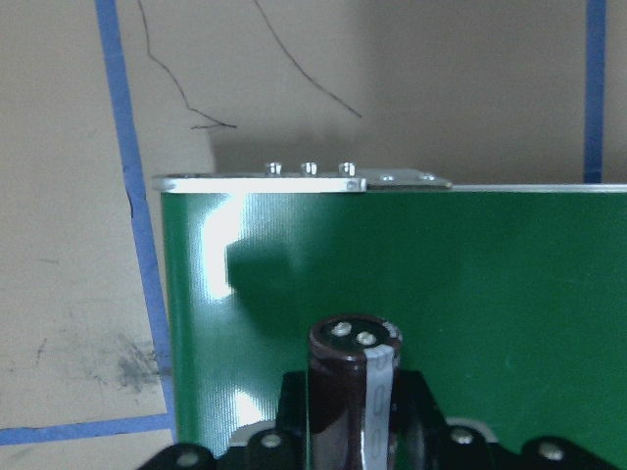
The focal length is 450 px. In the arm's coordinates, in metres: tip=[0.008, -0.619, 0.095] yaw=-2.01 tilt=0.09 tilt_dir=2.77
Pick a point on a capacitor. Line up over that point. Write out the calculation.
Capacitor: at (355, 392)
Going straight down, the gripper lands at: (351, 399)
Gap right in the image ≈ -0.001 m
Gap up in the image ≈ 0.016 m
Image right, in the arm's axes = (cos(yaw), sin(yaw)) = (cos(-2.01), sin(-2.01)) = (-0.425, -0.905)
Image up, in the arm's axes = (-sin(yaw), cos(yaw)) = (0.905, -0.425)
Move = gap right · image right + gap up · image up = -0.001 · (-0.425, -0.905) + 0.016 · (0.905, -0.425) = (0.015, -0.006) m
Target = tip + move = (0.008, -0.619) + (0.015, -0.006) = (0.023, -0.625) m
Length of the move = √(0.015² + (-0.006)²) = 0.016 m
Already lined up (within 0.02 m)? 0.016 < 0.02, so yes
